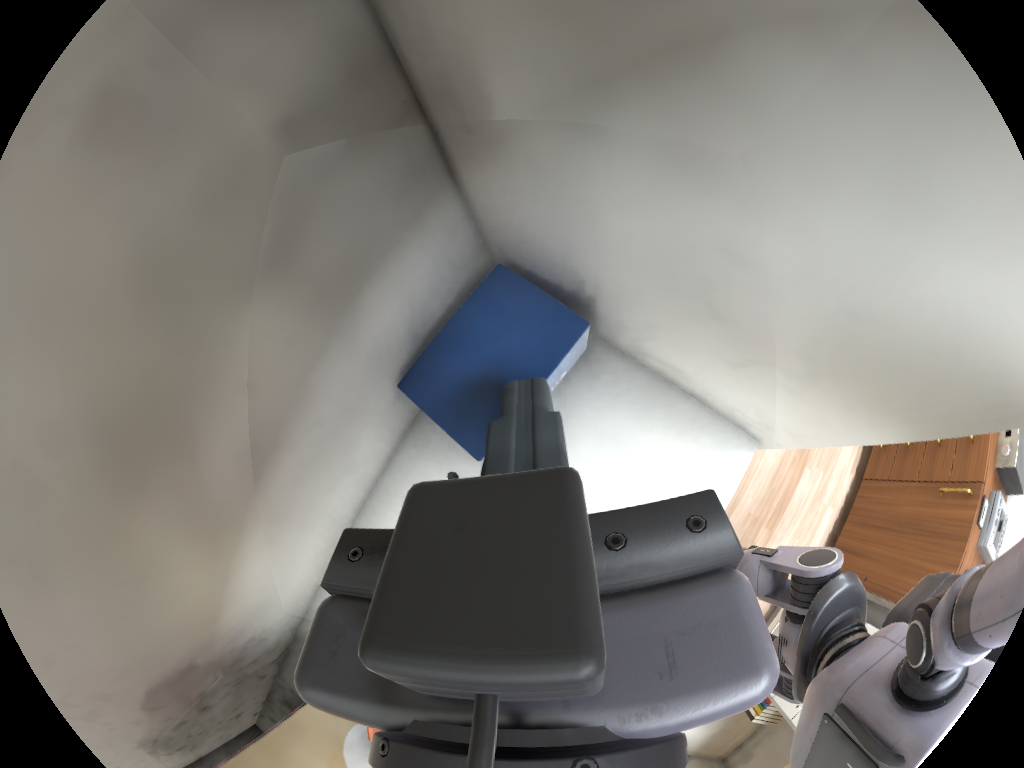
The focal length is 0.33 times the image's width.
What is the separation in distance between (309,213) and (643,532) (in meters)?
0.131

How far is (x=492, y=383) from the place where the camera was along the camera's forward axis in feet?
0.614

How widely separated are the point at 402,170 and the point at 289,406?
11.0cm

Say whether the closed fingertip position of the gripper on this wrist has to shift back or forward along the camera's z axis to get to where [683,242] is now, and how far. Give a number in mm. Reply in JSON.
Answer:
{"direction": "back", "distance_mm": 63}

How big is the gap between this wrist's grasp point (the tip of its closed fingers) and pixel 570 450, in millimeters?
79

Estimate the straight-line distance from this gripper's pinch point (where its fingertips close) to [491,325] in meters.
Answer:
0.060

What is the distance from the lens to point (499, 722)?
33 mm

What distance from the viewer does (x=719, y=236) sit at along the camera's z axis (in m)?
0.081

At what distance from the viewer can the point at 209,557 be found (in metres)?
0.104

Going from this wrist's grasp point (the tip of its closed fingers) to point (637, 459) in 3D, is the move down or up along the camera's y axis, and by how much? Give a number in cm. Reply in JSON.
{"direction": "down", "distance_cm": 4.2}

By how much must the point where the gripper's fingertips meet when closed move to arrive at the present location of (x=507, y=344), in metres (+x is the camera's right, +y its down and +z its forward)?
(-0.011, -0.032, 0.032)

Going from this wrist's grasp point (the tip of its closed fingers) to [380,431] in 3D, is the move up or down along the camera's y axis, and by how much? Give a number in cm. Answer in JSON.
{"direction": "down", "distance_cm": 2.2}

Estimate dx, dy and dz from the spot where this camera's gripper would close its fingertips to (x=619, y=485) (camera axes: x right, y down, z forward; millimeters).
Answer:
(64, 59, 54)

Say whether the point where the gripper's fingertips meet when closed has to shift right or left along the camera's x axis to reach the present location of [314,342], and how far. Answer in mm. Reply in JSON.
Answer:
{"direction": "left", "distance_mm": 90}

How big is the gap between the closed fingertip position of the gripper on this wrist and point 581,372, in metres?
0.084

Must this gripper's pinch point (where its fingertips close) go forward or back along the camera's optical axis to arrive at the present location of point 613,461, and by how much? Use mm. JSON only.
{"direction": "forward", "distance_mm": 58}

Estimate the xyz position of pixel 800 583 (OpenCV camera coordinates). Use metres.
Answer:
(0.582, 0.403, 0.414)

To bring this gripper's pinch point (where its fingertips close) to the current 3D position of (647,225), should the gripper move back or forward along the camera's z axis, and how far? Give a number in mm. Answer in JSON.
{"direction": "back", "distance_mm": 59}

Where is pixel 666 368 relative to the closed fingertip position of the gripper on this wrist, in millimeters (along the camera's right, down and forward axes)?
(92, -20, 45)

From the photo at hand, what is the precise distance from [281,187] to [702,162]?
0.384 feet
